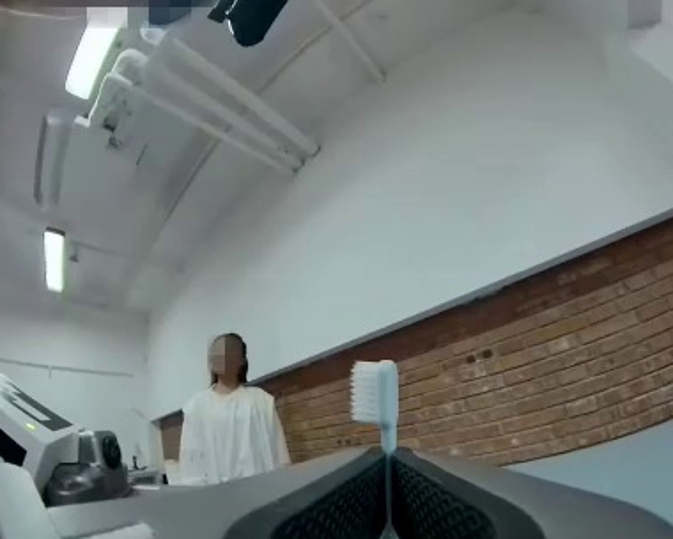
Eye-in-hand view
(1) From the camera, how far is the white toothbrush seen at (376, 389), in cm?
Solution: I'd say 9.9 centimetres.
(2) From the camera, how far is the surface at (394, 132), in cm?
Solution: I'd say 138.2 centimetres.
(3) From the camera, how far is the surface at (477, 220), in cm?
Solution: I'd say 92.4 centimetres.
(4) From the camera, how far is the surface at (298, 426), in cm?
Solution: I'd say 140.9 centimetres.
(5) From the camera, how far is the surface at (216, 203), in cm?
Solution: I'd say 249.9 centimetres.
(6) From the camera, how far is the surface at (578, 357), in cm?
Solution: I'd say 63.7 centimetres.
